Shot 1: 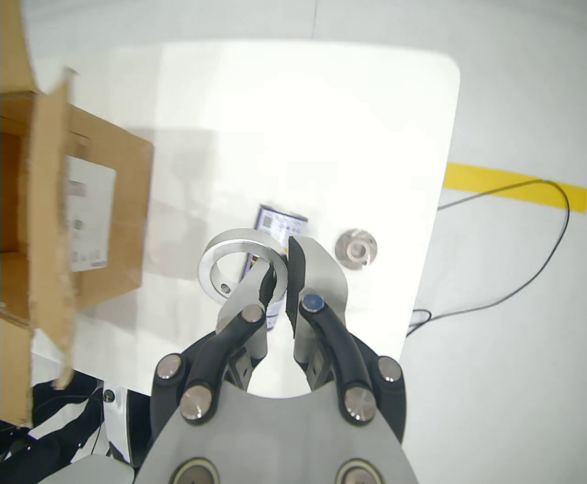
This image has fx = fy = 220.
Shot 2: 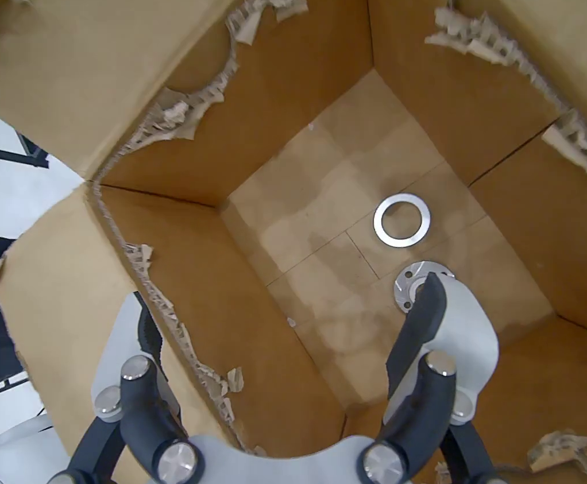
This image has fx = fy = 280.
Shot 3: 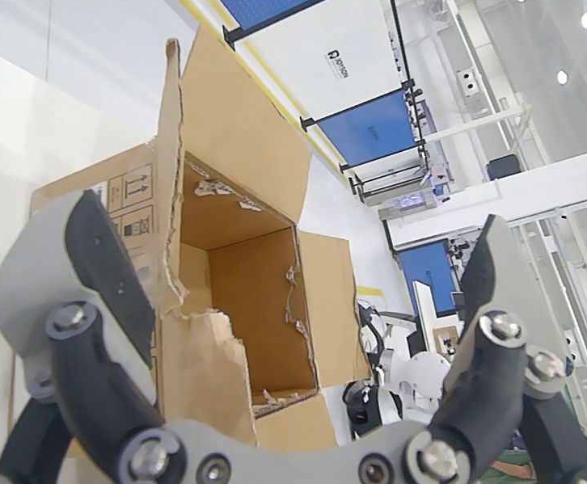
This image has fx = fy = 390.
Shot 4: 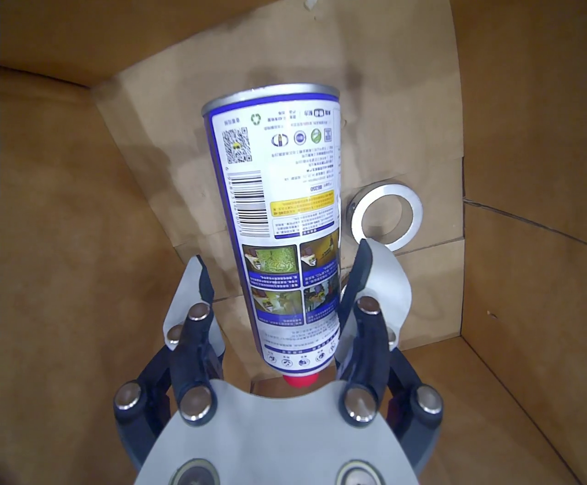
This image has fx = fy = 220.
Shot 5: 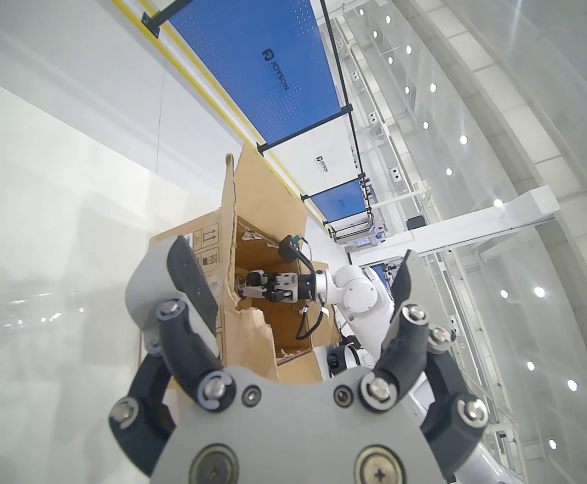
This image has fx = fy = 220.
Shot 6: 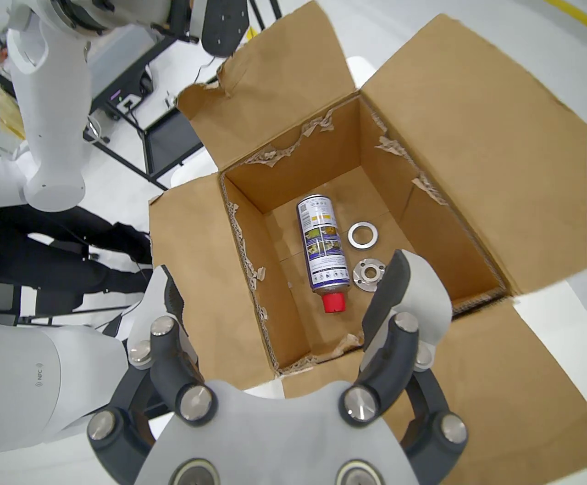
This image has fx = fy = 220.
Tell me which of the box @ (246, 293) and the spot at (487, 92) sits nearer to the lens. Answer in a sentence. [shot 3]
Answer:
It looks like the box @ (246, 293) is nearer.
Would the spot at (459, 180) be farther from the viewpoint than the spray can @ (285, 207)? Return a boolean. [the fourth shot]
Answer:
true
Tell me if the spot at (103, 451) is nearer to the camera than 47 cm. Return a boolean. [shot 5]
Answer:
true
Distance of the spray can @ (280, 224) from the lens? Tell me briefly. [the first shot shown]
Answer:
Looks like 26.0 cm.
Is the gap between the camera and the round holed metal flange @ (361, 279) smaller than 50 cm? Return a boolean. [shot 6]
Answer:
true
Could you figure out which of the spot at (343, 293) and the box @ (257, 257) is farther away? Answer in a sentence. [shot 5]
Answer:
The box @ (257, 257) is further away.
